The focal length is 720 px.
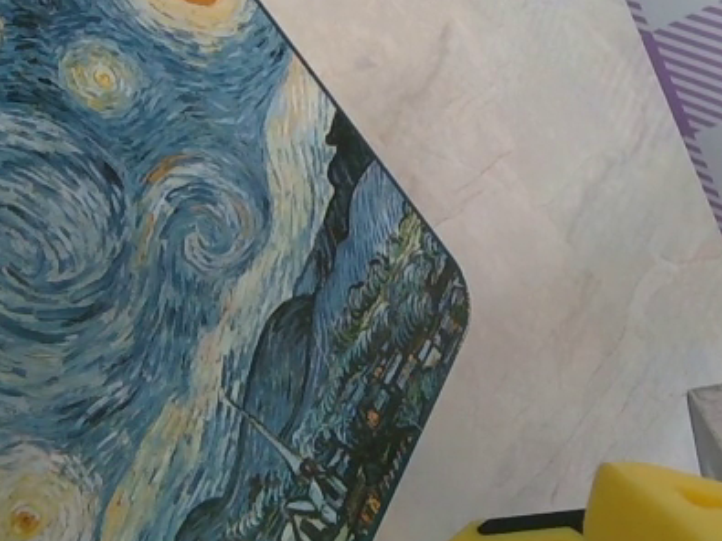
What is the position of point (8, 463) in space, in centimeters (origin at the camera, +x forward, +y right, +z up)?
(10.2, -5.2, -2.9)

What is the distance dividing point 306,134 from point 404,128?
159mm

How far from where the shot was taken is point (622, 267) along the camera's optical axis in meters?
0.43

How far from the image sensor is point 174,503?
0.12m

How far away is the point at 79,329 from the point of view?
0.11m

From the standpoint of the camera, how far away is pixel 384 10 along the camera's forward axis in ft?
1.06

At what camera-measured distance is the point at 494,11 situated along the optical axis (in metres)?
0.39

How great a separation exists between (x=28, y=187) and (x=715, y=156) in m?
0.60

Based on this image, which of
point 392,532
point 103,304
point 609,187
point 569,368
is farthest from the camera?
point 609,187

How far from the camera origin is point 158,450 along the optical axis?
0.12 meters

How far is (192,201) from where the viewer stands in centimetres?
13.4

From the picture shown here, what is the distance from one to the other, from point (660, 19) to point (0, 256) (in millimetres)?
601

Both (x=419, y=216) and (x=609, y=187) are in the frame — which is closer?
(x=419, y=216)

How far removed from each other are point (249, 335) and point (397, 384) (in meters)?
0.04

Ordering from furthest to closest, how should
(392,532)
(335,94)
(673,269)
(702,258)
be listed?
(702,258)
(673,269)
(335,94)
(392,532)

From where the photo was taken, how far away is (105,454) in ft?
0.37

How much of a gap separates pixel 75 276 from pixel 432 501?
0.640ft

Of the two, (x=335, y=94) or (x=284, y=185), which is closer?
(x=284, y=185)

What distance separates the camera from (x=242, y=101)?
0.15 m

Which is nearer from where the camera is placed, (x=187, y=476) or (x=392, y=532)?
(x=187, y=476)

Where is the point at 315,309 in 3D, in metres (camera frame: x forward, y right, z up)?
(0.151, -0.010, -0.008)

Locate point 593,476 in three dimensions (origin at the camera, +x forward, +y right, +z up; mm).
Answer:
(355, 108, -96)

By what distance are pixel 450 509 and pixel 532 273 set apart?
0.13 meters
